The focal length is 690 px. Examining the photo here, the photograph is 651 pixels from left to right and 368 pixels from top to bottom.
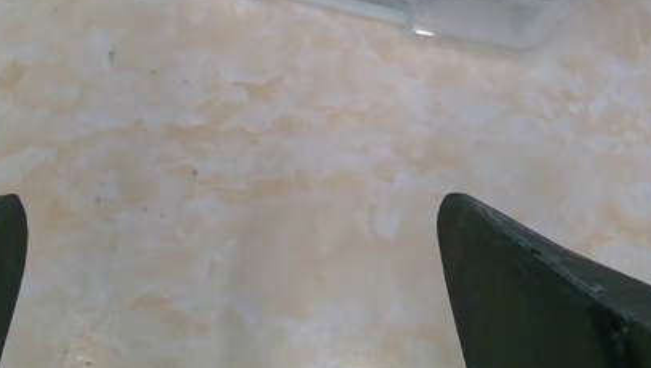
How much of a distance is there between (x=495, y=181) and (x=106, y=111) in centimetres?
21.6

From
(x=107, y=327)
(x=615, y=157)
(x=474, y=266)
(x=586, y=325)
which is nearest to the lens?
(x=586, y=325)

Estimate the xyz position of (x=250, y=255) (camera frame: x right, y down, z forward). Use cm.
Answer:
(-4.0, 3.6, 36.2)

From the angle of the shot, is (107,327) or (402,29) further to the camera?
(402,29)

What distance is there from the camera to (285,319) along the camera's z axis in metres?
0.36

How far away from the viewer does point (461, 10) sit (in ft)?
1.26

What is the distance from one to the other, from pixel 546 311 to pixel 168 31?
12.78 inches

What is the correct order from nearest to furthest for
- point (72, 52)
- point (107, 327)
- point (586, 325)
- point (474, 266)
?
1. point (586, 325)
2. point (474, 266)
3. point (107, 327)
4. point (72, 52)

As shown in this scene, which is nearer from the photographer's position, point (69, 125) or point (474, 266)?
point (474, 266)

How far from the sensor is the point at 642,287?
9.9 centimetres

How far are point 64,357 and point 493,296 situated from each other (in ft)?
0.90

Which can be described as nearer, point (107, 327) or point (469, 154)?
point (107, 327)

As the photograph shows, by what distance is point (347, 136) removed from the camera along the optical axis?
0.39 metres

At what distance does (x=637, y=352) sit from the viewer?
0.08 metres

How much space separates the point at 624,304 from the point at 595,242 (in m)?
0.32

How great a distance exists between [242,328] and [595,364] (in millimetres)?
278

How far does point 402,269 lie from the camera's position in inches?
14.61

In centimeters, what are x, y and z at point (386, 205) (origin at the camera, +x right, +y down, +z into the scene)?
(3.1, 1.1, 37.8)

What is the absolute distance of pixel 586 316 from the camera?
92 millimetres

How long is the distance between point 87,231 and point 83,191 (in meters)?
0.02

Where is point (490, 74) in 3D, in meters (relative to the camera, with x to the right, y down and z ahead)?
(0.094, -0.064, 0.406)

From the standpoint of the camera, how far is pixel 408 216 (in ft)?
1.24

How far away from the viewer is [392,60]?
1.311 ft
